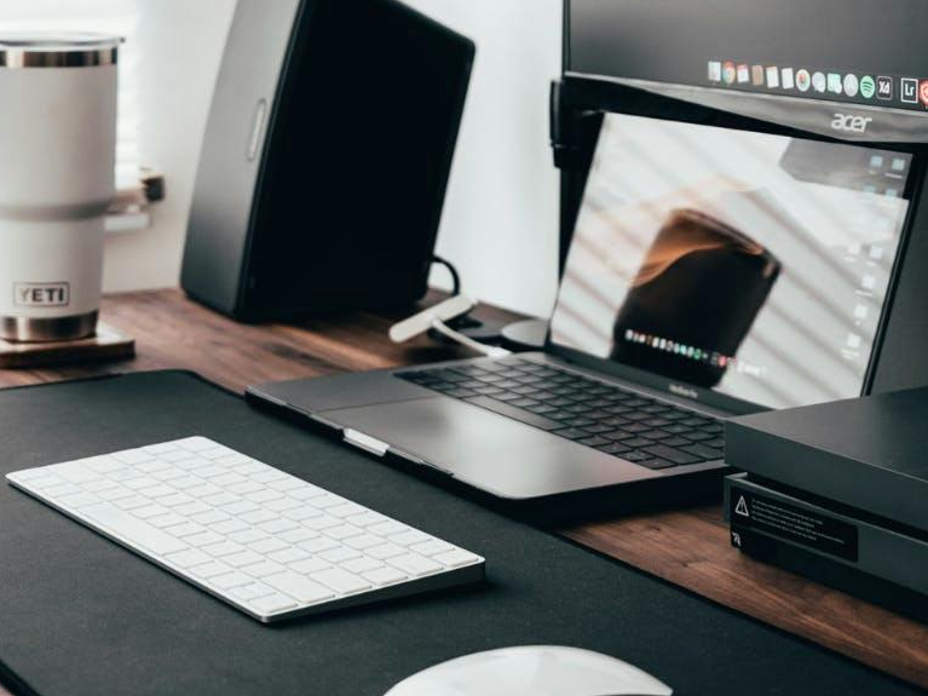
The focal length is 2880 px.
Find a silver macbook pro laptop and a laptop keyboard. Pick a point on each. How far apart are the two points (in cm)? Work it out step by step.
Silver macbook pro laptop: at (656, 322), depth: about 166.4 cm
Laptop keyboard: at (581, 410), depth: about 161.7 cm
Gap across the image: about 6.7 cm
Depth gap = 166.4 - 161.7 = 4.7 cm
Distance = sqrt(gap across the image^2 + depth gap^2) = sqrt(6.7^2 + 4.7^2) = 8.2 cm
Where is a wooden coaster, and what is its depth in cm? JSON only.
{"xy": [40, 350], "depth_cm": 178.7}
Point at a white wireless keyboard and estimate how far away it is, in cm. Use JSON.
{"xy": [249, 527], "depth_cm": 139.8}
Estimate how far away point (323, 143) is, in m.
1.917
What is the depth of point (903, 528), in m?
1.293
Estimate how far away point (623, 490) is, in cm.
146.6
